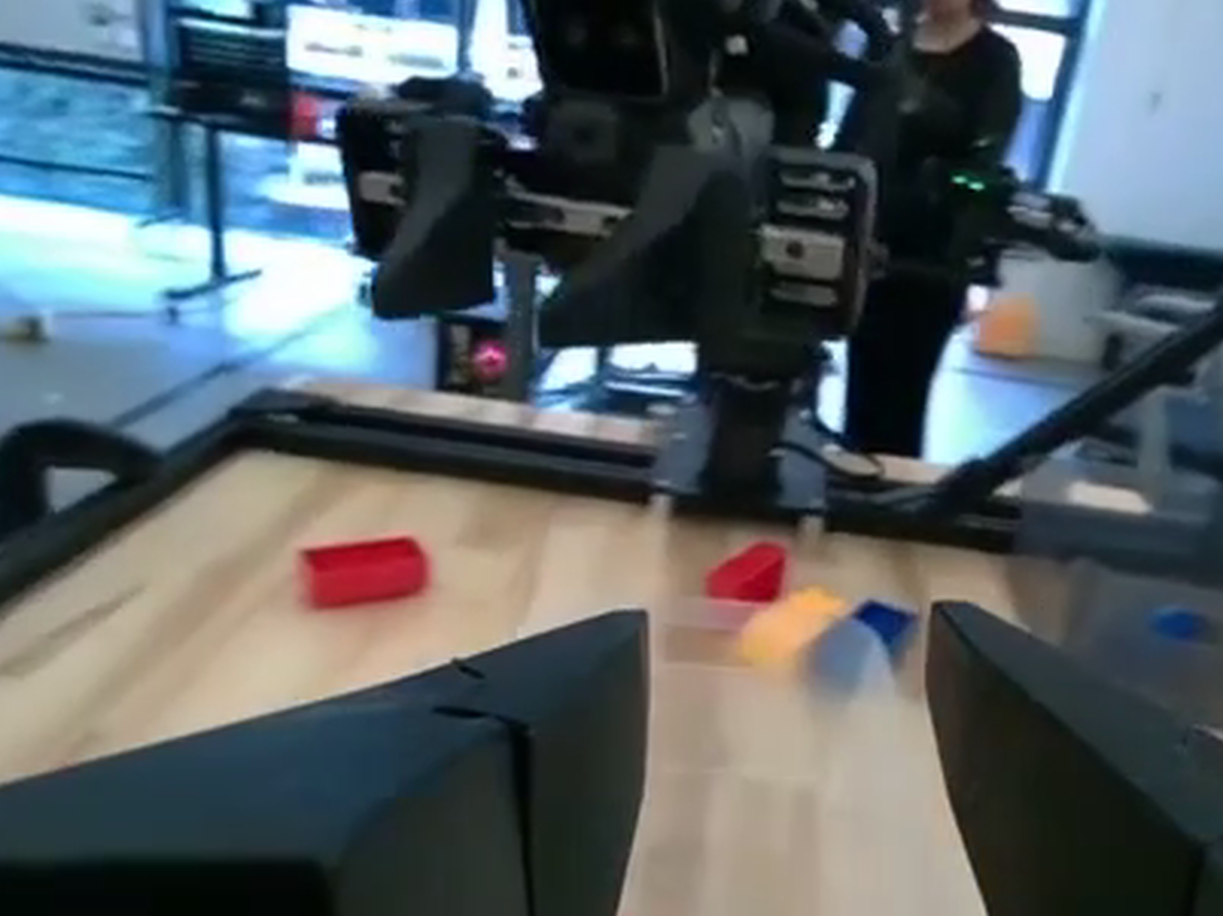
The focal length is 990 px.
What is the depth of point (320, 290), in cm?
447.6
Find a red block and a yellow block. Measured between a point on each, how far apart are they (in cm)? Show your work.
Red block: pixel (360, 573), depth ~ 53.6 cm
Yellow block: pixel (780, 634), depth ~ 54.2 cm
Gap across the image ~ 23.1 cm
Depth gap = 54.2 - 53.6 = 0.6 cm
Straight-line distance = sqrt(gap across the image**2 + depth gap**2) = sqrt(23.1**2 + 0.6**2) = 23.1 cm
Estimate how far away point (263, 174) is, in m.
4.342
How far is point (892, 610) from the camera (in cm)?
56.5
